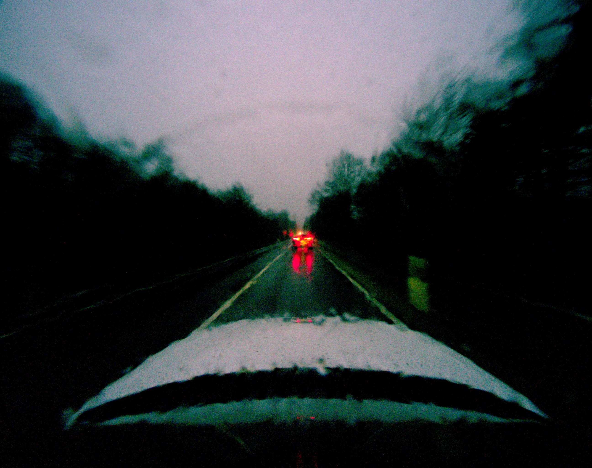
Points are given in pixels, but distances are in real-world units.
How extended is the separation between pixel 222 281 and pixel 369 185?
73.8ft

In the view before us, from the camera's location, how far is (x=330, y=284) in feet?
21.7

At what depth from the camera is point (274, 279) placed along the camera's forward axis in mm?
7481

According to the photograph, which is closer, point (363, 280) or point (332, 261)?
point (363, 280)

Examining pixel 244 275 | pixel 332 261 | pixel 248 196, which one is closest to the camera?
pixel 244 275

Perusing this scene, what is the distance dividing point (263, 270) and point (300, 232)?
11326mm

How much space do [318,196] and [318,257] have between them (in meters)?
23.4

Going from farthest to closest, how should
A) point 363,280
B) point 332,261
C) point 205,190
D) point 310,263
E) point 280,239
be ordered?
point 280,239, point 205,190, point 310,263, point 332,261, point 363,280

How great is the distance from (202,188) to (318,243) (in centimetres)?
1452

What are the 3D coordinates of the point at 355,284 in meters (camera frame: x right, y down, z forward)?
(1.68, 1.55, 6.73)

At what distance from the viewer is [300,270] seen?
65.4 ft

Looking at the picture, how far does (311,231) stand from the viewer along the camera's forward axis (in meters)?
20.1

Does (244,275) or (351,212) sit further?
(351,212)

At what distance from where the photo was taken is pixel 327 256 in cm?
1464

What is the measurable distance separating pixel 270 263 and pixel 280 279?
14.1ft

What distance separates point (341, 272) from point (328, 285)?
7.72 feet

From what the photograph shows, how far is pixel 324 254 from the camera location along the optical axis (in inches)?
631

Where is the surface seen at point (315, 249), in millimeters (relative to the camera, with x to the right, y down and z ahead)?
(1350, 1470, 20099)

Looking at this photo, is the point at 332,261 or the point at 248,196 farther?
the point at 248,196

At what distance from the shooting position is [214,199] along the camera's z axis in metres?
33.9

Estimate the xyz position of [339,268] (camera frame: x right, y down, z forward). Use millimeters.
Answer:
(1736, 1543, 9672)

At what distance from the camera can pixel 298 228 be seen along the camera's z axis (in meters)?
20.2

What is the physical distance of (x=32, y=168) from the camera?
1137 centimetres
